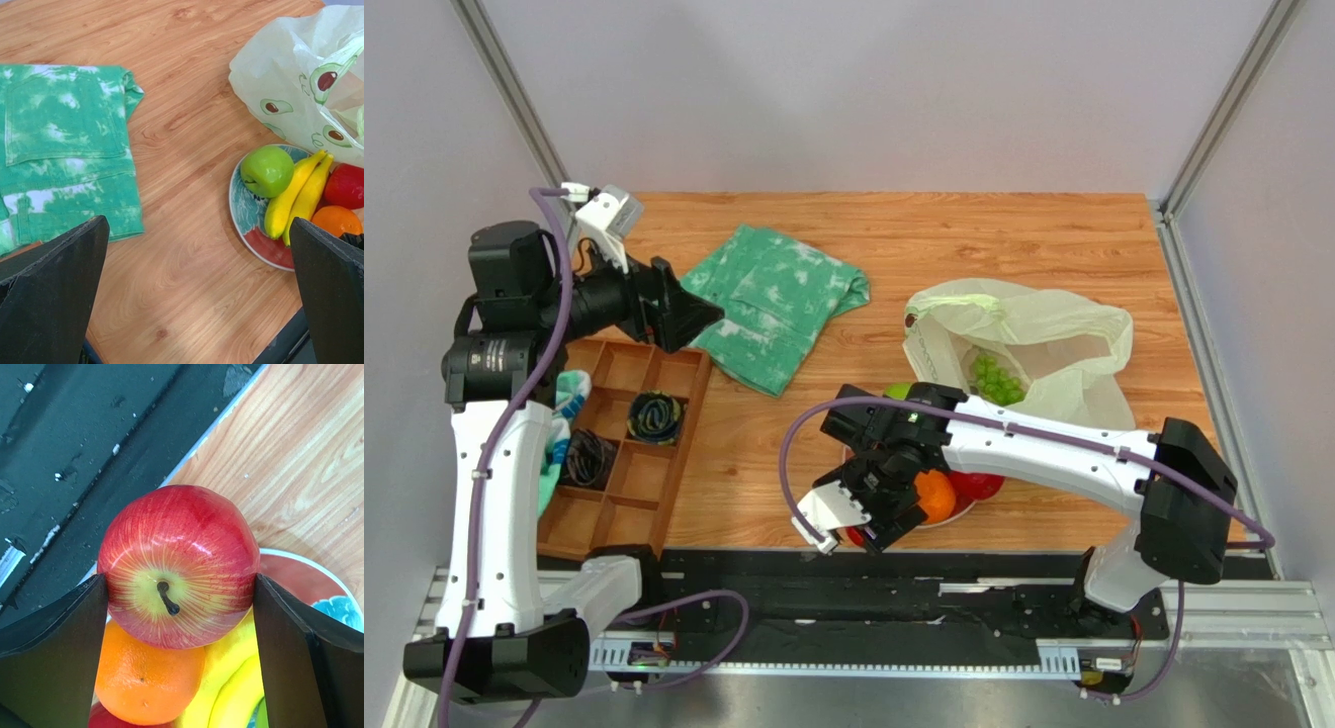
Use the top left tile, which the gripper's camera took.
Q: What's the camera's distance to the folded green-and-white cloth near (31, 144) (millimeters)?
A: 466 mm
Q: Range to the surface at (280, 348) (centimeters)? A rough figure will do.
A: 47 cm
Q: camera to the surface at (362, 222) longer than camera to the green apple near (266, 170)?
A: yes
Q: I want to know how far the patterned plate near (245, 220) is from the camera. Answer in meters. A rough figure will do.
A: 0.51 m
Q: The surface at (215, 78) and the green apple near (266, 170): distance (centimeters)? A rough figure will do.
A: 24 cm
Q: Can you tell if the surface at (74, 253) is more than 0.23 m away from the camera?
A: no
